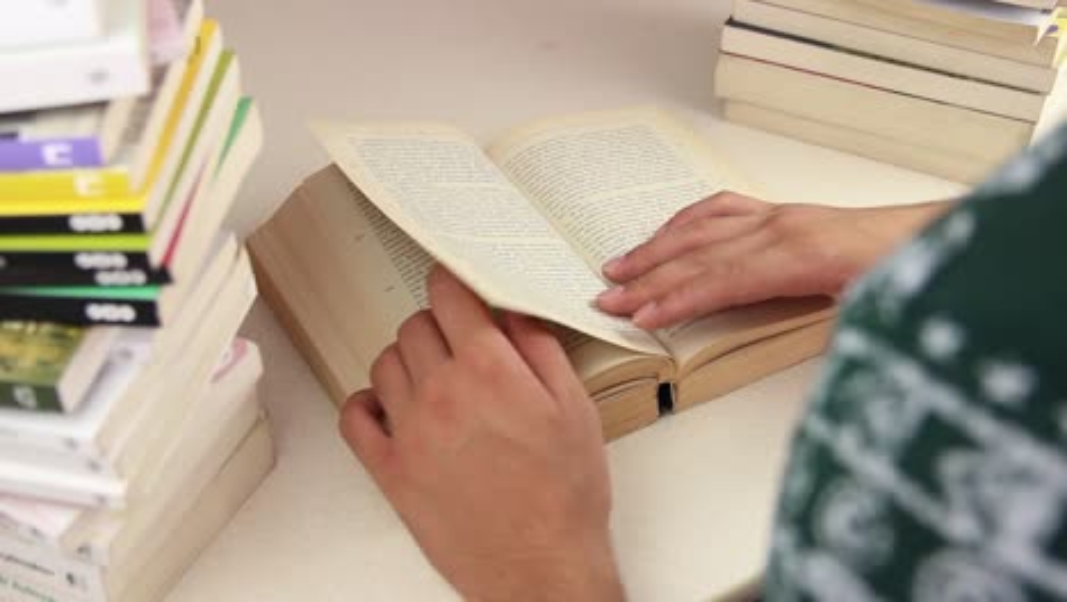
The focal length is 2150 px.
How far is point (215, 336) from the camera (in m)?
0.867
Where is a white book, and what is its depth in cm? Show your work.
Pixel: (872, 110)
Edges: (717, 74), (1027, 144)
Apparent size = sqrt((1027 - 717)**2 + (144 - 74)**2) = 318 px
Actual size ~ 16.0 cm
Depth = focal length * actual size / apparent size = 2150 * 16.0 / 318 = 108.2 cm
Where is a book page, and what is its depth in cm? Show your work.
Pixel: (473, 224)
Edges: (322, 124), (660, 352)
Apparent size = sqrt((660 - 322)**2 + (352 - 124)**2) = 408 px
Actual size ~ 18.2 cm
Depth = focal length * actual size / apparent size = 2150 * 18.2 / 408 = 95.9 cm
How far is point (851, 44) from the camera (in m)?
1.077
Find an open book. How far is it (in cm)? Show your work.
Pixel: (514, 251)
Edges: (277, 215), (828, 302)
Apparent size = sqrt((828 - 277)**2 + (302 - 215)**2) = 558 px
Actual size ~ 25.2 cm
Depth = focal length * actual size / apparent size = 2150 * 25.2 / 558 = 97.1 cm
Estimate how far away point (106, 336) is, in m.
0.807
